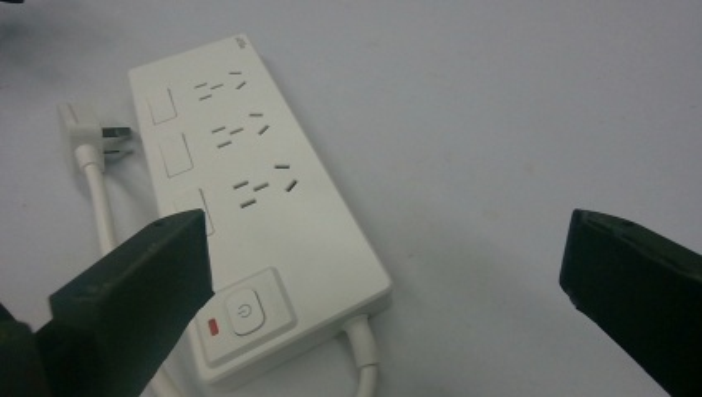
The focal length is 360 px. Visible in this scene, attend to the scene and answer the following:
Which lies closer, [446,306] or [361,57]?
[446,306]

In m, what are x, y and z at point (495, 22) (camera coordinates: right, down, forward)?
(0.120, -0.145, 0.294)

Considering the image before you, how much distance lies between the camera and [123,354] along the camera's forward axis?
2.42 inches

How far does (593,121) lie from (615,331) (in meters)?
0.201

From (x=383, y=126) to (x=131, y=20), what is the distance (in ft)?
0.867

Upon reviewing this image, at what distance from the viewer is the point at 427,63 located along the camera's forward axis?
0.887ft

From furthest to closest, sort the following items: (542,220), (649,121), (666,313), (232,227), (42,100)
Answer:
(42,100)
(649,121)
(542,220)
(232,227)
(666,313)

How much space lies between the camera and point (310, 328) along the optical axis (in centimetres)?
14.6

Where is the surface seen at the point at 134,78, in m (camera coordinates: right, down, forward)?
(-0.142, -0.079, 0.236)

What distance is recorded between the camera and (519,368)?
6.17 inches

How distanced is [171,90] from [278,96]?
0.071 meters

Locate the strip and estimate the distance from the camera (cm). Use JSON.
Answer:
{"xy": [249, 182], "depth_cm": 18.7}

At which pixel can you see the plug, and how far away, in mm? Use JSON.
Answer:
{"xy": [83, 128], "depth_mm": 200}

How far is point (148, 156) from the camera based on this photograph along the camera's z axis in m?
0.200

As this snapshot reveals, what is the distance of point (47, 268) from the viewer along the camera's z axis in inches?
7.59

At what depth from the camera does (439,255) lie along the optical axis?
187 mm

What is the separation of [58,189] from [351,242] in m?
0.192

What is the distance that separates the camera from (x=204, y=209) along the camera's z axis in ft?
0.583

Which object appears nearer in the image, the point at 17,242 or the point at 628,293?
the point at 628,293
